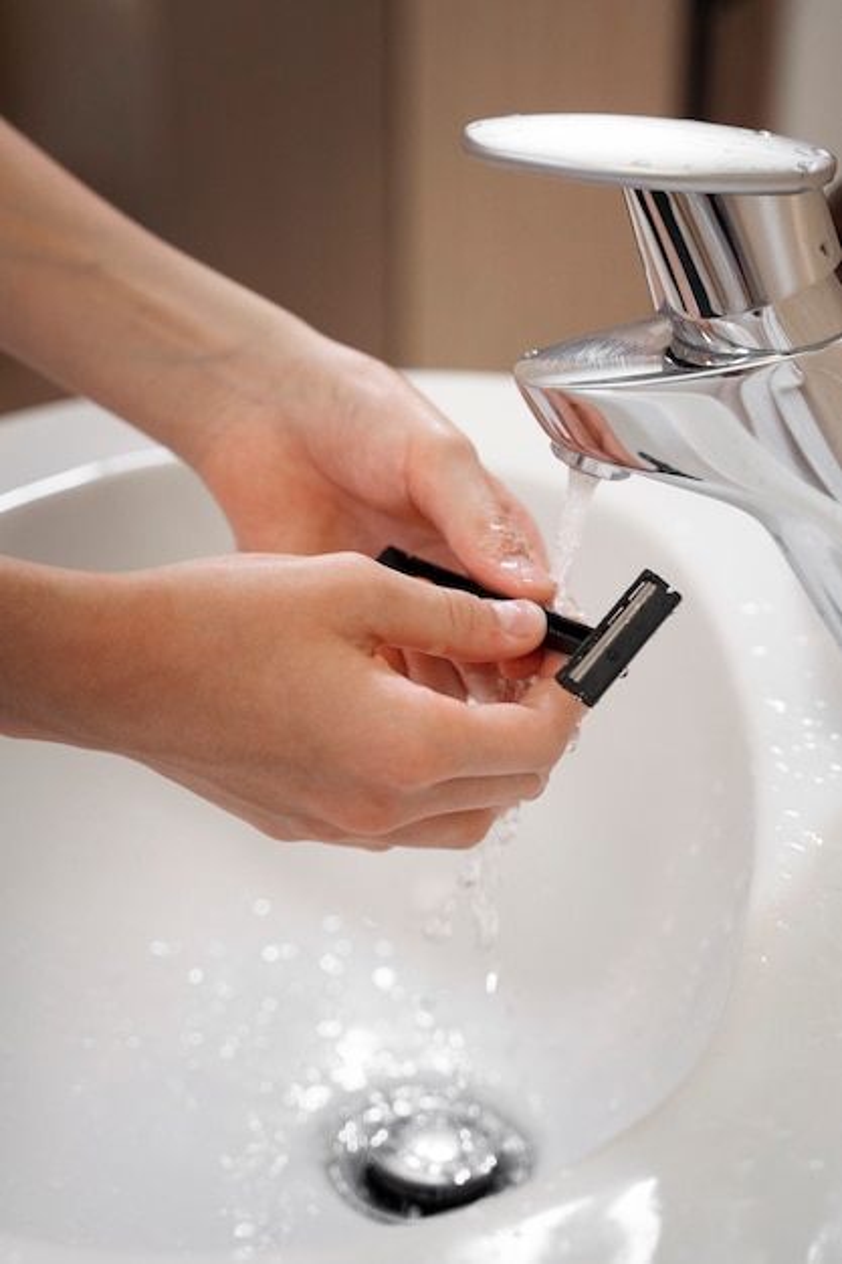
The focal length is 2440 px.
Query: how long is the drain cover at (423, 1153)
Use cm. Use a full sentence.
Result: In real life, the drain cover at (423, 1153) is about 6.4 cm long.
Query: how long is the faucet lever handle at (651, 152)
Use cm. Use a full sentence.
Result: In real life, the faucet lever handle at (651, 152) is about 9.1 cm long.
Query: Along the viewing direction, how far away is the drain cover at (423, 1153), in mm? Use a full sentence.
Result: Measured from the camera, the drain cover at (423, 1153) is 802 mm away.
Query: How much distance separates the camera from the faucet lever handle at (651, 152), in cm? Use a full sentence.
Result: From the lens, the faucet lever handle at (651, 152) is about 59.9 cm away.
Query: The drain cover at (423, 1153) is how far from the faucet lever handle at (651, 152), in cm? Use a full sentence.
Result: The drain cover at (423, 1153) lies at a distance from the faucet lever handle at (651, 152) of about 35.8 cm.
